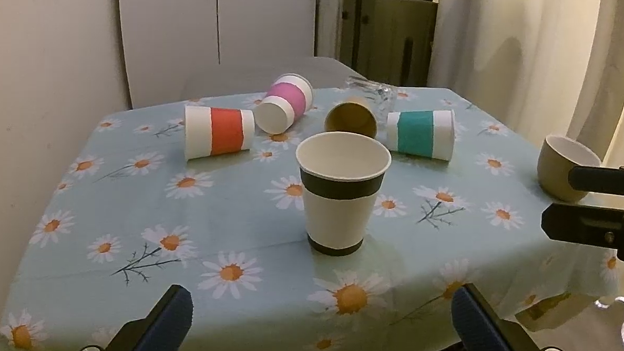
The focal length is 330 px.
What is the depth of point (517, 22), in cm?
87.0
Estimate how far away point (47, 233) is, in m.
0.27
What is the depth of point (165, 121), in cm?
50.7
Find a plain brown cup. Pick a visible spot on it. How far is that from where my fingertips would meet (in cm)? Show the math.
Where the fingertips would meet: at (323, 282), depth ≈ 13.1 cm
Plain brown cup: at (351, 118), depth ≈ 42.7 cm
Forward = object depth − fingertip depth = 42.7 − 13.1 = 29.6 cm
Right of the fingertips ≈ 3.7 cm
Down from the fingertips ≈ -14.1 cm
Straight-line distance = √(forward² + right² + down²) = √(29.6² + 3.7² + (-14.1)²) = 33.0 cm
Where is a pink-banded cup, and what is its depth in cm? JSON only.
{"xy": [284, 102], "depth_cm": 44.7}
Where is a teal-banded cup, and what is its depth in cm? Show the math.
Position in the image: (421, 134)
Edge pixels: (420, 110), (420, 157)
Apparent size = 157 − 110 = 47 px
Physical size ≈ 6.3 cm
Distance = focal length × physical size ÷ apparent size = 330 × 6.3 ÷ 47 = 44.2 cm
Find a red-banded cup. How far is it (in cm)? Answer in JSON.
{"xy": [218, 131], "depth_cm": 38.1}
